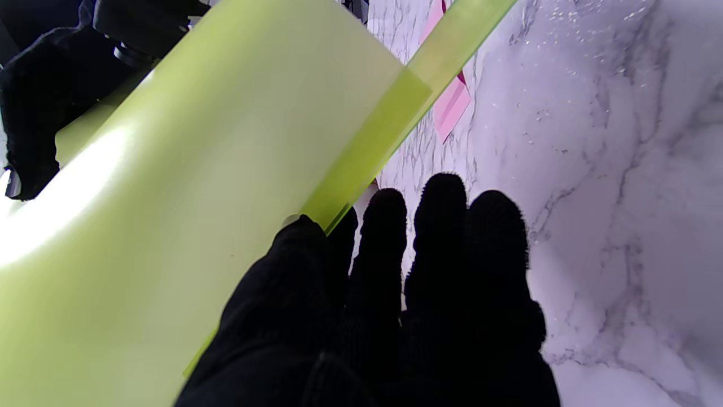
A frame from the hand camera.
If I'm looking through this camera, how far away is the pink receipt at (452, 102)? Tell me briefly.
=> 13.9 inches.
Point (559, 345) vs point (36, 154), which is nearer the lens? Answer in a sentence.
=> Point (36, 154) is closer to the camera.
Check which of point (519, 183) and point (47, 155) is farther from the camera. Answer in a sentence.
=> Point (519, 183), it's more distant.
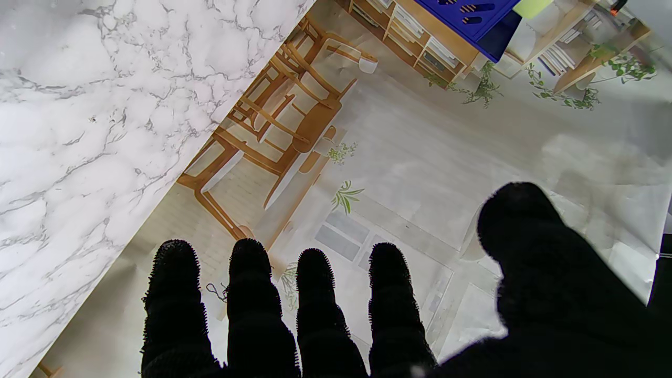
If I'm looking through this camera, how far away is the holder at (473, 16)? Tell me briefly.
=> 16.4 inches.
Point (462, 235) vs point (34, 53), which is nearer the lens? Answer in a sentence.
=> Point (34, 53) is closer to the camera.
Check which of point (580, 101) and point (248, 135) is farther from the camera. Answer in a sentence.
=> Point (580, 101), it's more distant.
